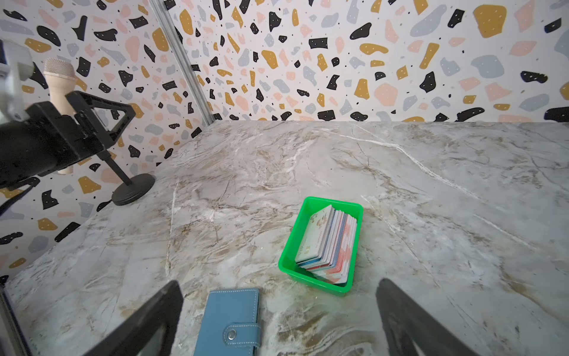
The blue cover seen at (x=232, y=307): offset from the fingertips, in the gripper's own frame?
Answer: 6.8 cm to the left, 18.6 cm down, 10.9 cm forward
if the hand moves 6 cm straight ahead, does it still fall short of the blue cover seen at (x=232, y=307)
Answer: Yes
